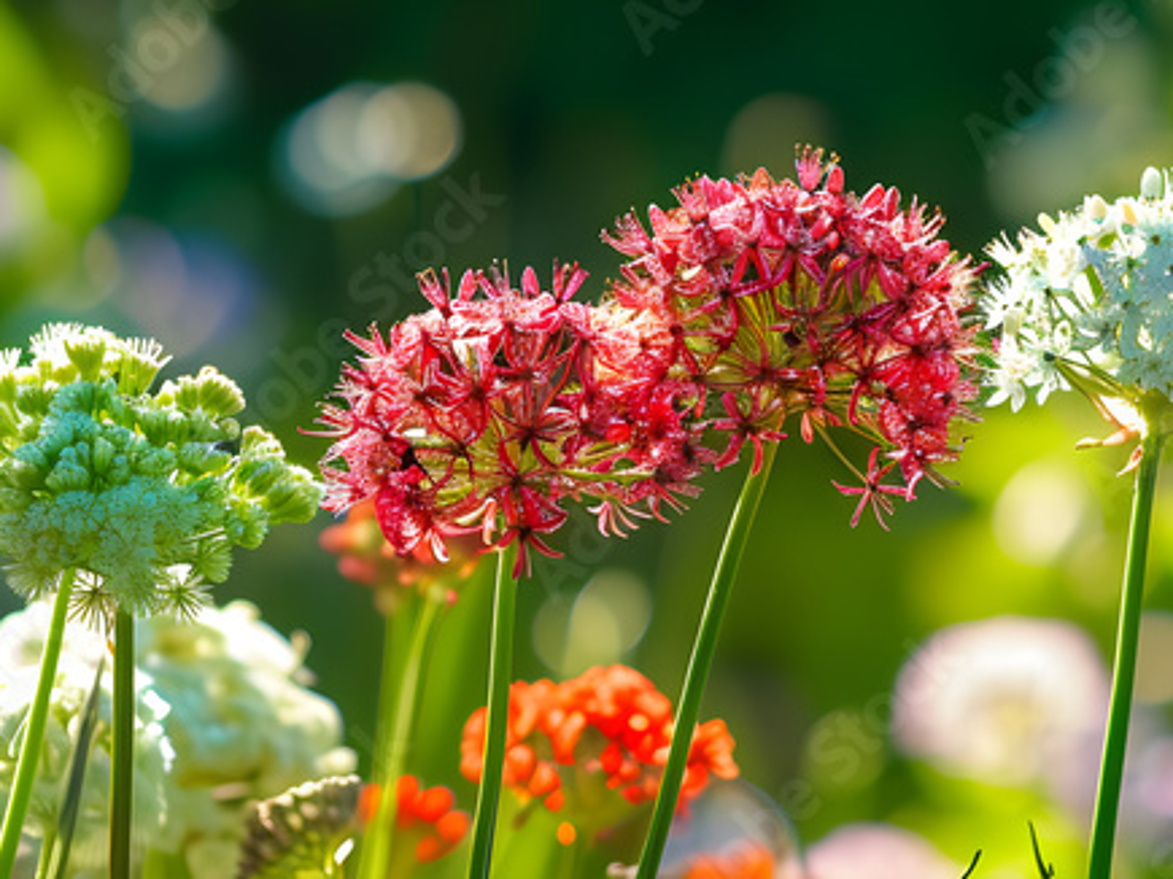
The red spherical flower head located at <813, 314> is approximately fifty-six millimetres in width.
